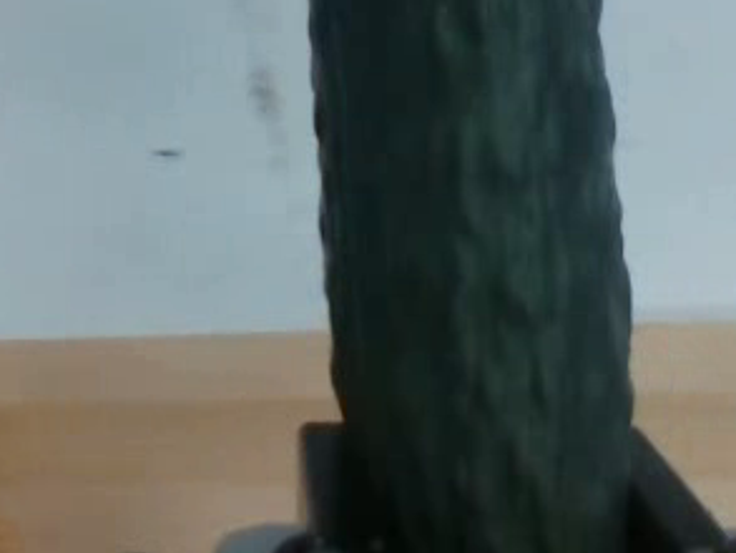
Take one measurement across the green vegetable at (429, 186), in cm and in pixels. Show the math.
True size: about 2.8 cm
Edge pixels: (324, 195), (612, 172)
Size in the image = sqrt((612 - 324)^2 + (195 - 172)^2) = 289 px
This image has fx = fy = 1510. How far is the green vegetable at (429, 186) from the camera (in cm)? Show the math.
Distance from the camera = focal length * true size / size in the image = 1510 * 2.8 / 289 = 14.6 cm
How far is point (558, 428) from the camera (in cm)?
14.1
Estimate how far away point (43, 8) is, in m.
0.474
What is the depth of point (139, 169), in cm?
44.5
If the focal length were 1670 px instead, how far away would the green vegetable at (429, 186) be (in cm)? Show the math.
Distance from the camera = focal length * true size / size in the image = 1670 * 2.8 / 289 = 16.2 cm
